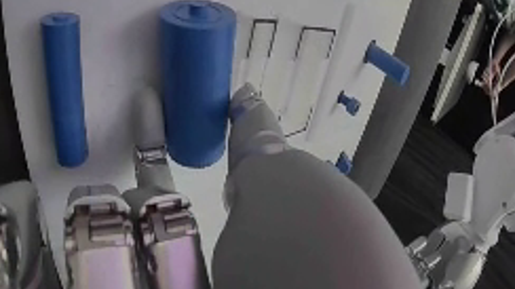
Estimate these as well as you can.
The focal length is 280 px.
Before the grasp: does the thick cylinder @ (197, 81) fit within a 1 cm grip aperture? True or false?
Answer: false
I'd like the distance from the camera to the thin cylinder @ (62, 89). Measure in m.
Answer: I'd estimate 0.094 m.
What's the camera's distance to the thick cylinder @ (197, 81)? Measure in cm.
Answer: The camera is 11.6 cm from the thick cylinder @ (197, 81).
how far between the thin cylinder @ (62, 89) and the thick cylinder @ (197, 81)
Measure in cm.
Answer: Around 5.4 cm, point to point.
